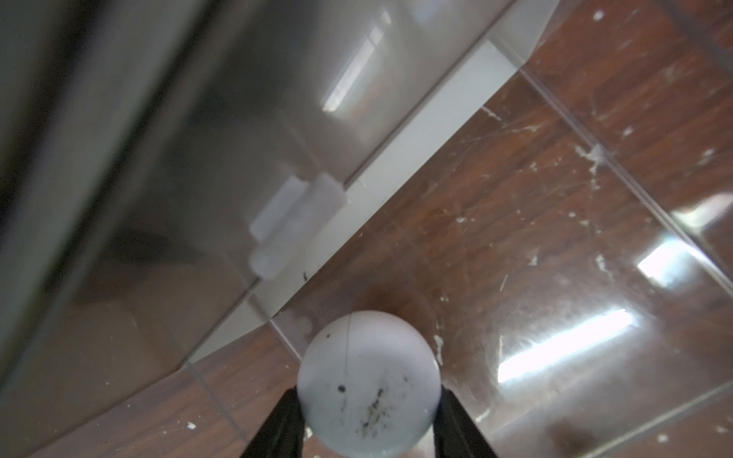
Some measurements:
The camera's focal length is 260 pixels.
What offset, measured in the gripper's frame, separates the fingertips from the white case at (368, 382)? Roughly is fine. 1mm to the right, then 16mm up, then 9mm back
